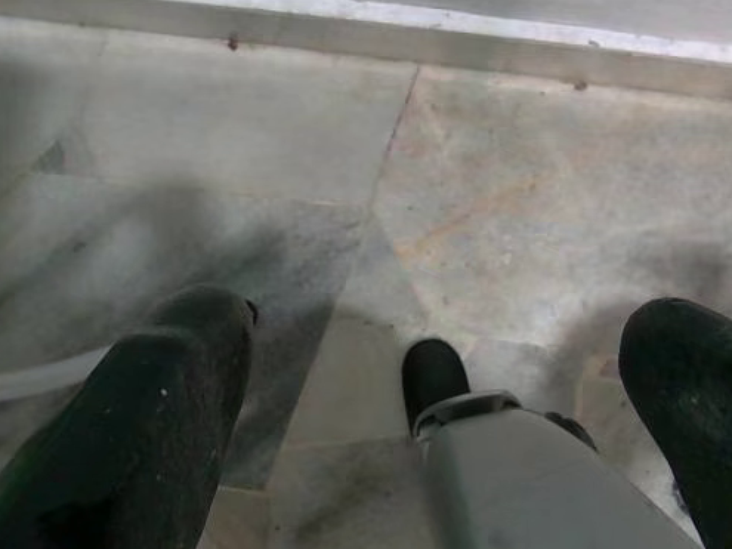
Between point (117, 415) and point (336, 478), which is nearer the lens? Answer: Point (117, 415).
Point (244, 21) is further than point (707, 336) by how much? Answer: 57.9 centimeters.
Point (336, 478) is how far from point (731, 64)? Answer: 58.7 centimeters.
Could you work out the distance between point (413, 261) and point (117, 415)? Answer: 61.1 centimeters.
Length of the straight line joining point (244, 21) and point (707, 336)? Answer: 67.0 centimeters.
